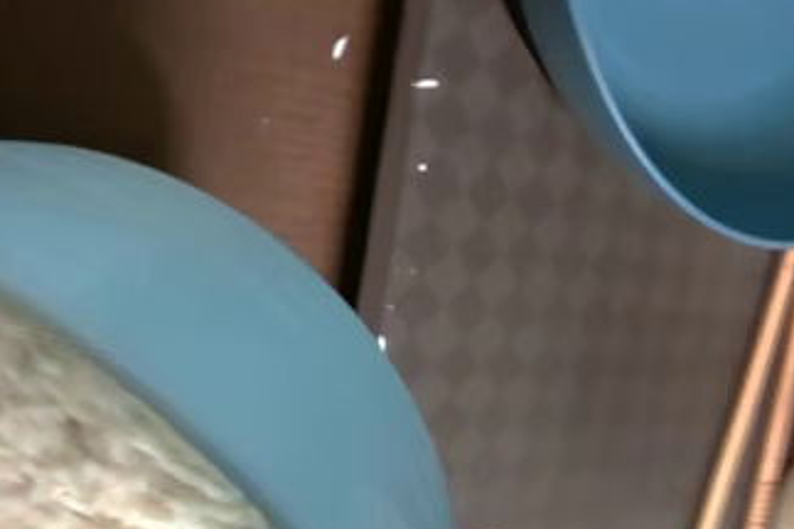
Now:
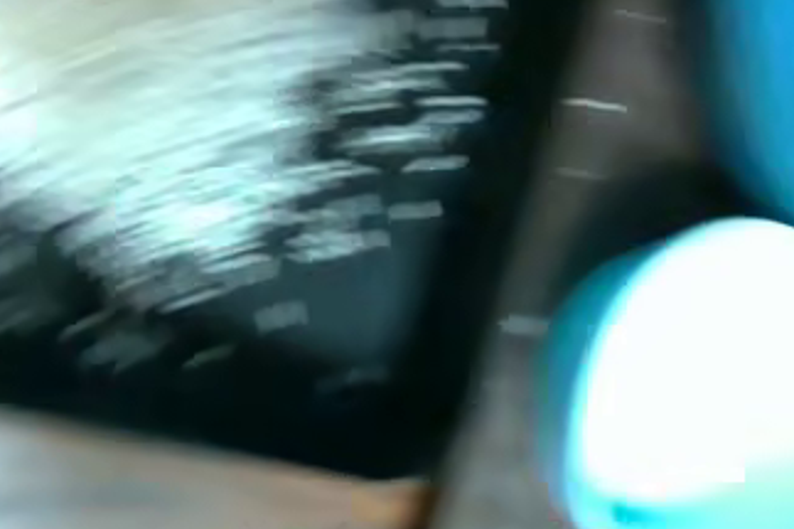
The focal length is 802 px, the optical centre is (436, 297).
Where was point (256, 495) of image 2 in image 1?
out of view
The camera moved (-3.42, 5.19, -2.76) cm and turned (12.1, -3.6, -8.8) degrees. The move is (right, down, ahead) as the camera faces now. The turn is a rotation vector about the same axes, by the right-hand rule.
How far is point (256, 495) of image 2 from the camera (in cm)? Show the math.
Match in image 1: out of view, so can't triangulate
Depth by eye ≈ 22.6 cm
